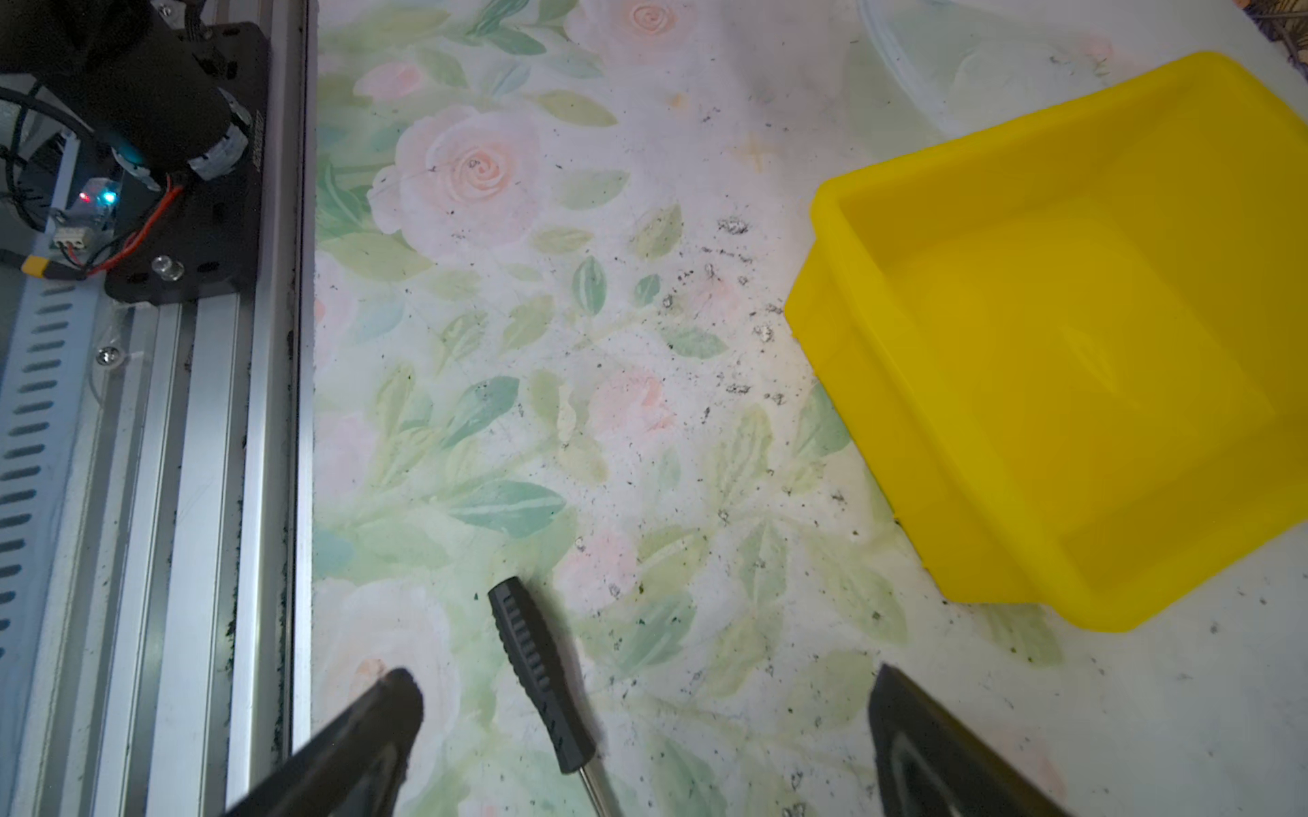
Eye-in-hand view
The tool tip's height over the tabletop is 11 centimetres.
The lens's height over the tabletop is 22 centimetres.
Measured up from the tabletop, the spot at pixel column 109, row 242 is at 2 centimetres.
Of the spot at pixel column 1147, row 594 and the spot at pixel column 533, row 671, the spot at pixel column 533, row 671 is lower.
